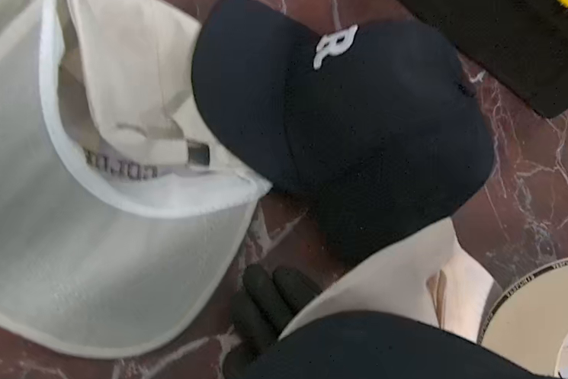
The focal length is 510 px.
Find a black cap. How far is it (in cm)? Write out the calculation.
Pixel: (351, 114)
Endpoints: (267, 178), (420, 22)
Span in pixels = √((420 − 267)² + (178 − 22)²) = 219 px
Real span ≈ 16.4 cm
Distance = focal length × real span ÷ span in pixels = 510 × 16.4 ÷ 219 = 38.2 cm
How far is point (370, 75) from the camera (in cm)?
36.5
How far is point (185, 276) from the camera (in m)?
0.323
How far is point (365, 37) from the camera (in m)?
0.382
